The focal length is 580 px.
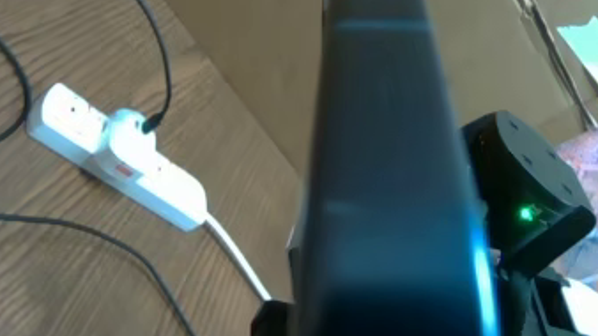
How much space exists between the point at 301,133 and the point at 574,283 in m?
0.63

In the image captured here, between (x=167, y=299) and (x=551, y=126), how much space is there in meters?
0.63

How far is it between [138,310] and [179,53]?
42.4 centimetres

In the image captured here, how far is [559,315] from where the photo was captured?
0.32 m

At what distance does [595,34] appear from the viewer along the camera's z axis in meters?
0.80

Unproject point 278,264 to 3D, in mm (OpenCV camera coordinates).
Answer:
(-27, 131, 775)

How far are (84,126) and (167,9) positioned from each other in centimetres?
37.0

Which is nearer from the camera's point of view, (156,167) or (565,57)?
(156,167)

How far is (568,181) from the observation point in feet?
0.86

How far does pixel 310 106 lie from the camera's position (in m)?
0.92

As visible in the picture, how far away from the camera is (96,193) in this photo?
56.1 centimetres

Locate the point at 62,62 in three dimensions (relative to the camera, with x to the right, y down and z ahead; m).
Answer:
(-0.244, -0.108, 0.617)

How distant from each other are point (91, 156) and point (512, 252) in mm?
415

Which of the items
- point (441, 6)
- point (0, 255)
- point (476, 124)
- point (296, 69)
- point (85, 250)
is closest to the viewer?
point (476, 124)

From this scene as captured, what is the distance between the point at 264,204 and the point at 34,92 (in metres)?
0.35

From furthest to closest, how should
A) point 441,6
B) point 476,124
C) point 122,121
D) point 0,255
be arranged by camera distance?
point 441,6 > point 122,121 > point 0,255 > point 476,124

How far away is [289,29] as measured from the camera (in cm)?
86.5

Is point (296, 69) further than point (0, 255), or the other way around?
point (296, 69)

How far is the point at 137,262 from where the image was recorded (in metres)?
0.56

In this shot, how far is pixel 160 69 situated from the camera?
772 mm

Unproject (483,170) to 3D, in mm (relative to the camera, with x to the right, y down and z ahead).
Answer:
(81, 1, 249)

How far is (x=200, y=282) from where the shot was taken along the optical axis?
62.3cm
